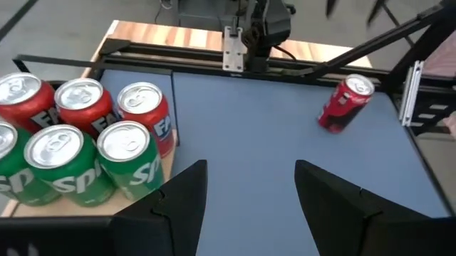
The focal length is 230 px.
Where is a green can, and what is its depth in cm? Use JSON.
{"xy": [60, 149], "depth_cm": 23.8}
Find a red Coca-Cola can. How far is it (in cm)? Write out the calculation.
Location: (350, 97)
Opposite edges: (323, 126), (366, 78)
Size in the image = sqrt((366 - 323)**2 + (126 - 78)**2) = 64 px
Actual size ~ 12.8 cm
Distance = focal length * actual size / size in the image = 230 * 12.8 / 64 = 46.0 cm
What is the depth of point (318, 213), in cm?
8.3
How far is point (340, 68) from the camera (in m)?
0.615
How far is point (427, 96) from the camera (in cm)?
62.1
